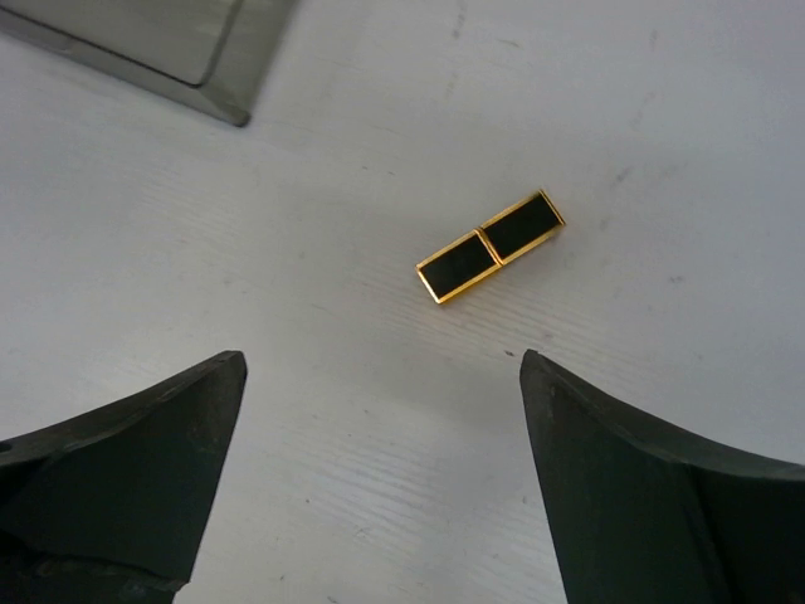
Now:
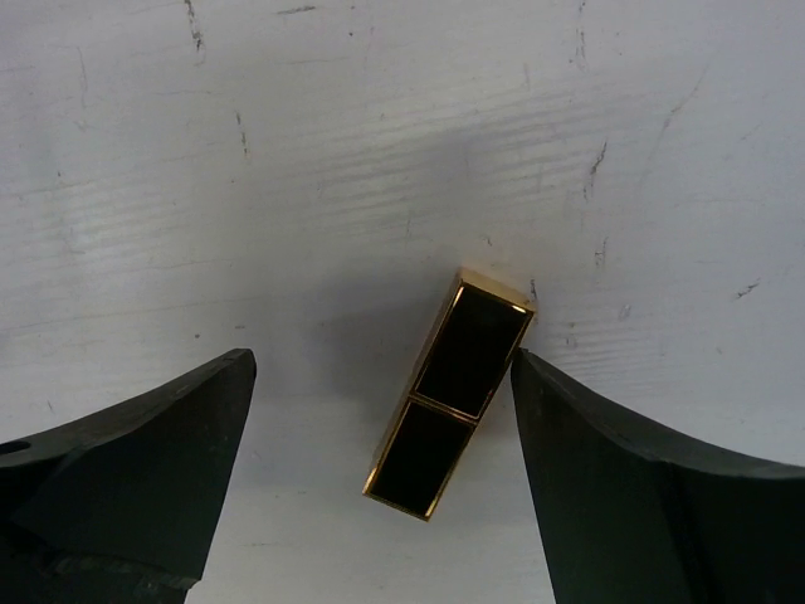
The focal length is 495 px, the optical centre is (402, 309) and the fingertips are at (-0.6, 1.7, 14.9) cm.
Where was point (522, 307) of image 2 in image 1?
[557, 215]
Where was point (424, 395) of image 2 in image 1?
[484, 233]
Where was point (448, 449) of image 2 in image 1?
[478, 269]
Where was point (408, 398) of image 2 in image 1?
[473, 232]
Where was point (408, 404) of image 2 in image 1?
[472, 234]
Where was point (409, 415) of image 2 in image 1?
[469, 240]
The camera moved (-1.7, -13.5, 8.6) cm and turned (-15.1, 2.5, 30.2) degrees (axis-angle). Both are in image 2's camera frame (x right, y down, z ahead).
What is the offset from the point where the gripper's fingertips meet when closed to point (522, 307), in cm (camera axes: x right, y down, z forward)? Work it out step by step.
In image 1: (557, 215)
Lens distortion: small
Without the rotation = (557, 215) rotated by (15.1, -2.5, -30.2) degrees = (439, 8)
Parallax in y = 8 - 307 = -299 px
Pixels from centre = 8 - 309 = -301 px
Depth = (focal length * move down - pixels from centre * move ahead) / parallax = (495 * (-13.5) - (-301) * 8.6) / (-299) = (-6682.5 - (-2588.6)) / (-299) = -4093.9 / (-299) = 13.7 cm
Right of the camera = (x - centre x) * depth / focal length = (522 - 402) * 13.7 / 495 = 3.3 cm
Down from the camera = (y - centre y) * depth / focal length = (307 - 309) * 13.7 / 495 = -0.1 cm
Offset = (right, down, depth) - fingertips = (3.3, -0.1, 13.7) - (-0.6, 1.7, 14.9) = (3.9, -1.8, -1.2) cm
If I closed now, would that point be between the fingertips? no
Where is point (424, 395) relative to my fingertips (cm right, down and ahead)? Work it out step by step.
In image 1: (484, 233)
Lens distortion: small
Without the rotation = (484, 233) rotated by (15.1, -2.5, -30.2) degrees = (380, 68)
Parallax in y = 68 - 395 = -327 px
Pixels from centre = 68 - 309 = -241 px
Depth = (focal length * move down - pixels from centre * move ahead) / parallax = (495 * (-13.5) - (-241) * 8.6) / (-327) = (-6682.5 - (-2072.6)) / (-327) = -4609.9 / (-327) = 14.1 cm
Right of the camera = (x - centre x) * depth / focal length = (424 - 402) * 14.1 / 495 = 0.6 cm
Down from the camera = (y - centre y) * depth / focal length = (395 - 309) * 14.1 / 495 = 2.4 cm
Offset = (right, down, depth) - fingertips = (0.6, 2.4, 14.1) - (-0.6, 1.7, 14.9) = (1.2, 0.7, -0.8) cm
If I closed now, would that point be between the fingertips? yes
